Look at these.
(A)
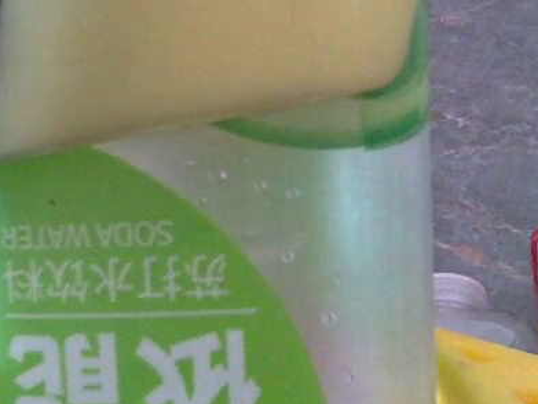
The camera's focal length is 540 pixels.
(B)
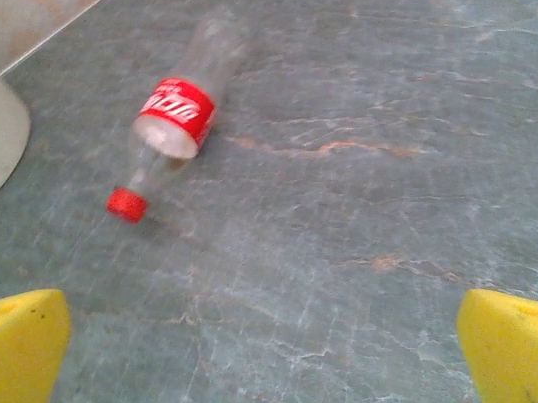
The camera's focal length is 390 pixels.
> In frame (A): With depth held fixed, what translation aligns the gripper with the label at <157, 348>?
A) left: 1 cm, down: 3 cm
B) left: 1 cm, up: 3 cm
B)
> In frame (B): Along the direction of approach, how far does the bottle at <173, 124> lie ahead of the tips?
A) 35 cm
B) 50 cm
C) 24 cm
C)
